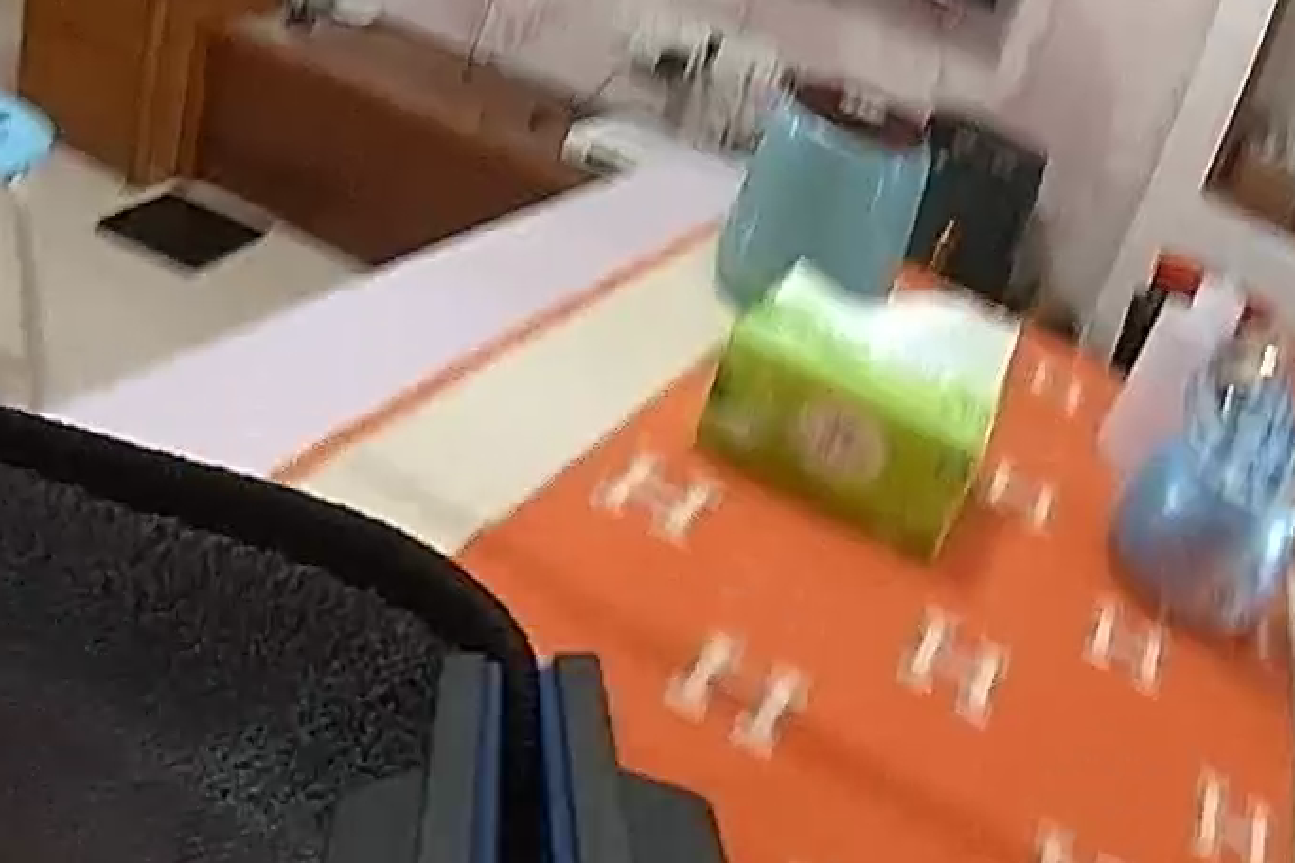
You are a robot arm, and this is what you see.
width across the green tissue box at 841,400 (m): 0.13
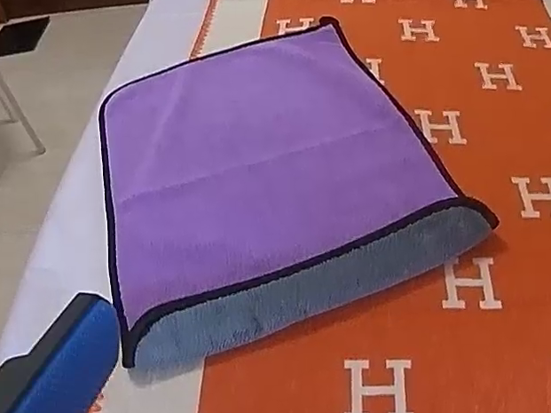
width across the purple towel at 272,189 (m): 0.29
